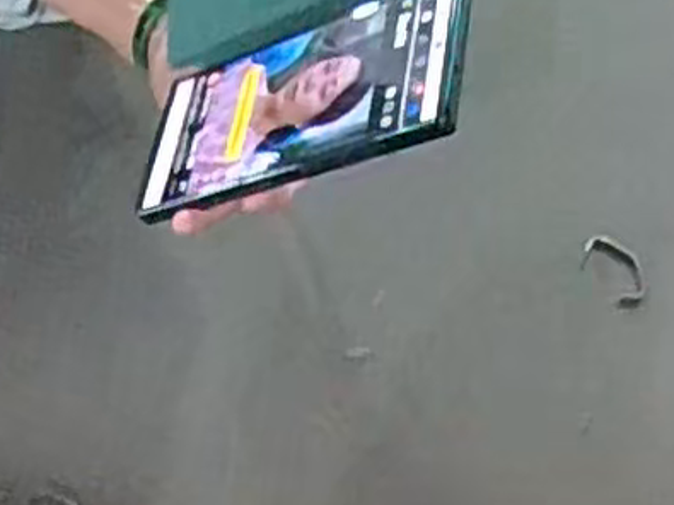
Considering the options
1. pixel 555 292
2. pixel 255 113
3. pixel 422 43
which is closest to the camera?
pixel 422 43

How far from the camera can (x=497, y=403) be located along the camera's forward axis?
52.5cm

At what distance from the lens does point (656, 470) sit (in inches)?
19.88

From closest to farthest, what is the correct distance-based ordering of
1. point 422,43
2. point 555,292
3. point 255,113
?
1. point 422,43
2. point 255,113
3. point 555,292

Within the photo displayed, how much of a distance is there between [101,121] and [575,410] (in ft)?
0.94

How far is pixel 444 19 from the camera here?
0.45 meters

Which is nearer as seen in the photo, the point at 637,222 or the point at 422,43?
the point at 422,43

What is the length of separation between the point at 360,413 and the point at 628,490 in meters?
0.13

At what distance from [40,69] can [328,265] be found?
0.20 m

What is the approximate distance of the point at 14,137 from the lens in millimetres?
607

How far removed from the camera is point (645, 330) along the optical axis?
0.54 meters

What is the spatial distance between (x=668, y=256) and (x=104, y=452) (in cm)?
29.2

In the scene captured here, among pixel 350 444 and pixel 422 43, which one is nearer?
pixel 422 43

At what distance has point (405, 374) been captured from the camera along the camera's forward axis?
0.53 metres

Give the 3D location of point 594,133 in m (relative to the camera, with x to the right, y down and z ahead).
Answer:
(0.141, -0.065, 0.609)

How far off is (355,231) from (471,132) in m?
0.09

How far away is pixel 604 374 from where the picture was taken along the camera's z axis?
532 millimetres

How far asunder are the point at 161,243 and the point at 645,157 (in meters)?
0.26

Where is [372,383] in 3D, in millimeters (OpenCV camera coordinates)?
(17, 62, 532)

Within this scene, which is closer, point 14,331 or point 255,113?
point 255,113

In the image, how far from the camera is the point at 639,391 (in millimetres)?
526

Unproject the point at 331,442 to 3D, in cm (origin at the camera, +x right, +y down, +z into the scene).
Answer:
(-0.2, 8.8, 51.8)

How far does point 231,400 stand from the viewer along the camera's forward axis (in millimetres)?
532
